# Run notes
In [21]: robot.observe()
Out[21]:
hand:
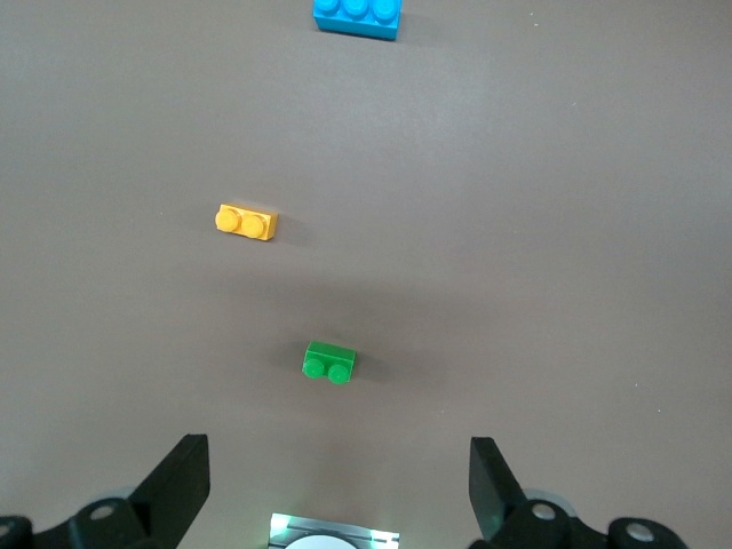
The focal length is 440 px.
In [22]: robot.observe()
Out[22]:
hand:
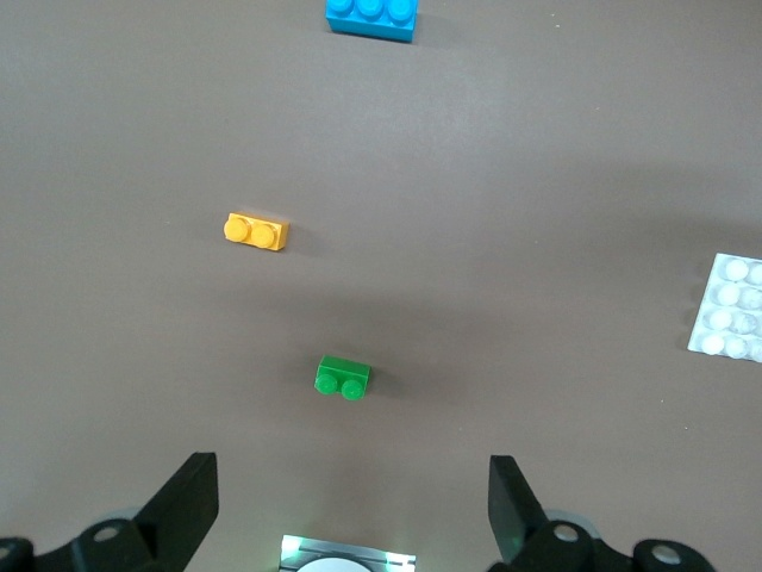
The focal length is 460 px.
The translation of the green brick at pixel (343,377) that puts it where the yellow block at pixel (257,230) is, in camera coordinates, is 0.09 m left, 0.17 m up and 0.04 m back.
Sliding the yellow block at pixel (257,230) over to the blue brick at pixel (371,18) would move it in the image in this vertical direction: up.
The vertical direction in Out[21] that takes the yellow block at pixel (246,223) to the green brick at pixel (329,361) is down.
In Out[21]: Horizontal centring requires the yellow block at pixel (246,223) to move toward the right.
